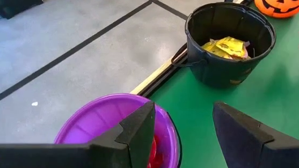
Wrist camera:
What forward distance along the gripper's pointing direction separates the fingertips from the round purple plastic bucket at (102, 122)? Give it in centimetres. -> 15.0 centimetres
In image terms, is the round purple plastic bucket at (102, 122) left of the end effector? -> yes
